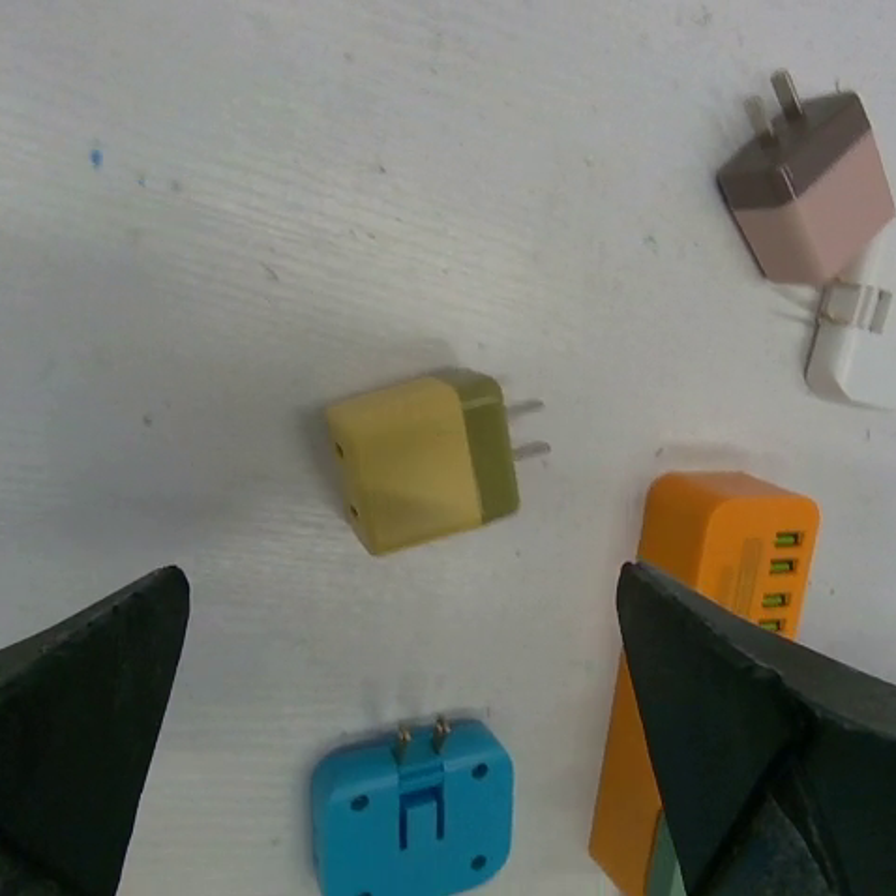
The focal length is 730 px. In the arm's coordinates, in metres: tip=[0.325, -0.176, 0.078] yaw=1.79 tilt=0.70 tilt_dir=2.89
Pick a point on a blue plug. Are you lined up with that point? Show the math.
Blue plug: at (403, 827)
Spot straight below the gripper: (341, 505)
Offset right in the picture ≈ 0.017 m
Offset up in the picture ≈ -0.107 m
Picture right, in the arm's axes = (cos(yaw), sin(yaw)) = (cos(1.79), sin(1.79)) = (-0.217, 0.976)
Picture up, in the arm's axes = (-sin(yaw), cos(yaw)) = (-0.976, -0.217)
Move = offset right * picture right + offset up * picture up = 0.017 * (-0.217, 0.976) + (-0.107) * (-0.976, -0.217) = (0.101, 0.040) m
New position = tip + move = (0.325, -0.176) + (0.101, 0.040) = (0.426, -0.136) m
Distance to move = sqrt(0.101^2 + 0.040^2) = 0.109 m
Lined up (within 0.02 m)? 0.109 >= 0.02, so no
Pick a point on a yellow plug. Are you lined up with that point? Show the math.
Yellow plug: at (424, 460)
Spot straight below the gripper: (341, 505)
Offset right in the picture ≈ 0.018 m
Offset up in the picture ≈ 0.013 m
Picture right, in the arm's axes = (cos(yaw), sin(yaw)) = (cos(1.79), sin(1.79)) = (-0.217, 0.976)
Picture up, in the arm's axes = (-sin(yaw), cos(yaw)) = (-0.976, -0.217)
Move = offset right * picture right + offset up * picture up = 0.018 * (-0.217, 0.976) + 0.013 * (-0.976, -0.217) = (-0.017, 0.015) m
New position = tip + move = (0.325, -0.176) + (-0.017, 0.015) = (0.308, -0.161) m
Distance to move = sqrt((-0.017)^2 + 0.015^2) = 0.023 m
Lined up (within 0.02 m)? 0.023 >= 0.02, so no
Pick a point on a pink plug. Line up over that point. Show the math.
Pink plug: at (806, 177)
Spot straight below the gripper: (341, 505)
Offset right in the picture ≈ 0.139 m
Offset up in the picture ≈ 0.090 m
Picture right, in the arm's axes = (cos(yaw), sin(yaw)) = (cos(1.79), sin(1.79)) = (-0.217, 0.976)
Picture up, in the arm's axes = (-sin(yaw), cos(yaw)) = (-0.976, -0.217)
Move = offset right * picture right + offset up * picture up = 0.139 * (-0.217, 0.976) + 0.090 * (-0.976, -0.217) = (-0.118, 0.116) m
New position = tip + move = (0.325, -0.176) + (-0.118, 0.116) = (0.207, -0.060) m
Distance to move = sqrt((-0.118)^2 + 0.116^2) = 0.165 m
Lined up before moving (within 0.02 m)? 0.165 >= 0.02, so no
